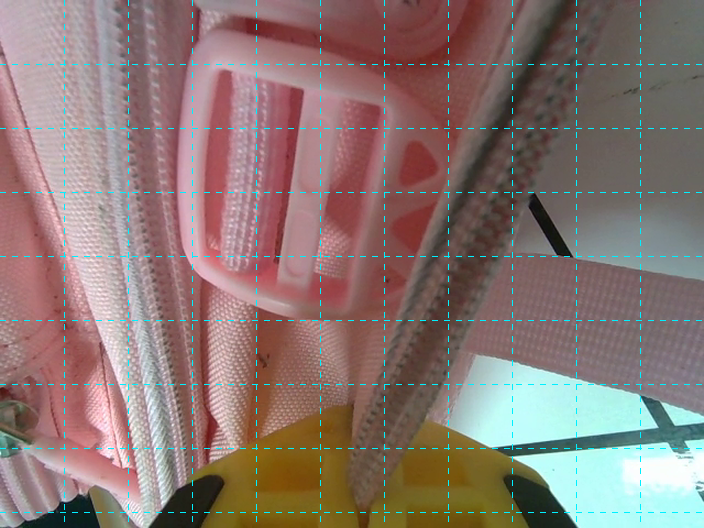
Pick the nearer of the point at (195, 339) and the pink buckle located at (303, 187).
Of the pink buckle located at (303, 187) and the point at (195, 339), the one nearer the lens is the pink buckle located at (303, 187).

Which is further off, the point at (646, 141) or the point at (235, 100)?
Of the pair the point at (646, 141) and the point at (235, 100), the one farther out is the point at (646, 141).

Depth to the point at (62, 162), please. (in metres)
Seen from the camera, the point at (62, 162) lies at a depth of 0.085 m.

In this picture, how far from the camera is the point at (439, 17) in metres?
The point at (439, 17) lies at roughly 0.069 m from the camera.

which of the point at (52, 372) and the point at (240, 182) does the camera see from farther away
Checking the point at (52, 372) against the point at (240, 182), the farther from the camera turns out to be the point at (52, 372).

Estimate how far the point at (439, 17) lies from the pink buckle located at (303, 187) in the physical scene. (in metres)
The distance of the pink buckle located at (303, 187) from the point at (439, 17) is about 0.035 m.

